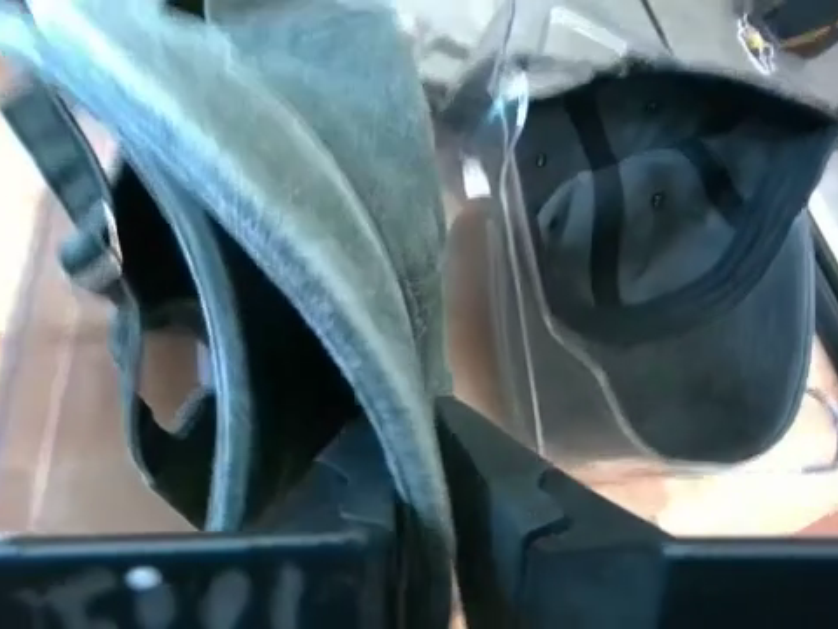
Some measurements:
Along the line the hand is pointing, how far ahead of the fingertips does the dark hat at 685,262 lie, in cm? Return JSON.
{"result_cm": 18.1}
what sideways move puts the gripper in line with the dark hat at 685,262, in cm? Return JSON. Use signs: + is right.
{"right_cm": 14.7}
